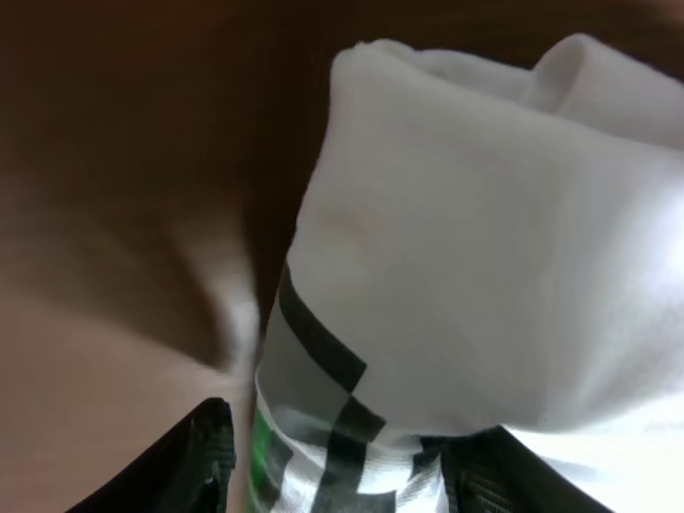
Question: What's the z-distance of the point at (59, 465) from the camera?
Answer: 11.1cm

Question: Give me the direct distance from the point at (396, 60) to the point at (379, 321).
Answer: 4.5cm

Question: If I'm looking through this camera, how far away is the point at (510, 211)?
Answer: 8.4cm

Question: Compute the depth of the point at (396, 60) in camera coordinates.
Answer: 7.6cm

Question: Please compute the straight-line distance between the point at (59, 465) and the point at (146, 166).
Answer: 8.1cm

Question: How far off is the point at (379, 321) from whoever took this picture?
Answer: 8.6cm

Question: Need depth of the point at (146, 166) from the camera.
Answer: 8.1cm

